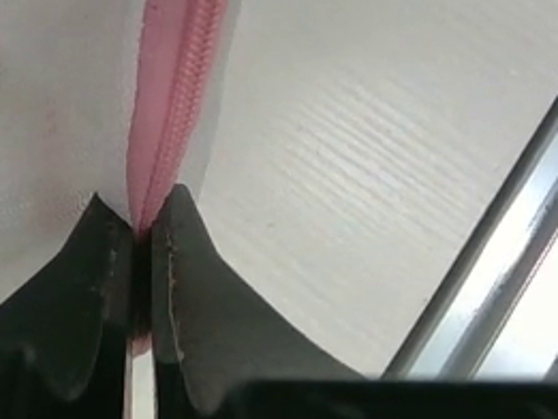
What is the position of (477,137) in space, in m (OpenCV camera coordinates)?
(0.064, -0.024, 0.287)

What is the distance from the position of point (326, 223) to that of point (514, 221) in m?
0.064

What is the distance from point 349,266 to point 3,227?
10.8cm

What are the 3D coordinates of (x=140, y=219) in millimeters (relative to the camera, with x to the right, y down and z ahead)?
(-20, 1, 123)

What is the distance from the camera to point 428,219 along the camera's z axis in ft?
0.922

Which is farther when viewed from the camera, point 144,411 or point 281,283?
point 281,283

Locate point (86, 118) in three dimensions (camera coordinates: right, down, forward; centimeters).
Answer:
(-5.8, -2.7, 24.7)

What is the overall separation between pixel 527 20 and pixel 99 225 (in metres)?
0.217

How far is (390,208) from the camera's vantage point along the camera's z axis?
0.910ft

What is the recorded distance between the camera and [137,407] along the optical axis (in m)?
0.112

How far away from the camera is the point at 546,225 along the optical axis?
0.963ft

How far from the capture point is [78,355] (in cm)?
7.5

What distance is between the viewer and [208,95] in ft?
0.851

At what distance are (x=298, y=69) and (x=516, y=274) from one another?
3.82 inches

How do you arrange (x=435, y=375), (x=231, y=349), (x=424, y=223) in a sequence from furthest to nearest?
(x=424, y=223) → (x=231, y=349) → (x=435, y=375)

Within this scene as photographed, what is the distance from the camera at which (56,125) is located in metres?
0.245

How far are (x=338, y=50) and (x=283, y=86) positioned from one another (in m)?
0.023

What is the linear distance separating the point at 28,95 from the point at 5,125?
12 mm

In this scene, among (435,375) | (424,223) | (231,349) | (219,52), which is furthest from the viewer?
(424,223)

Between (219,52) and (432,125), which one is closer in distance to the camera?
(219,52)

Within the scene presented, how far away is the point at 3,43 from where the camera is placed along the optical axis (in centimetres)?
24.1

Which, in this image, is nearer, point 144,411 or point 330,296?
point 144,411

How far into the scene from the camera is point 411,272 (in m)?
0.279
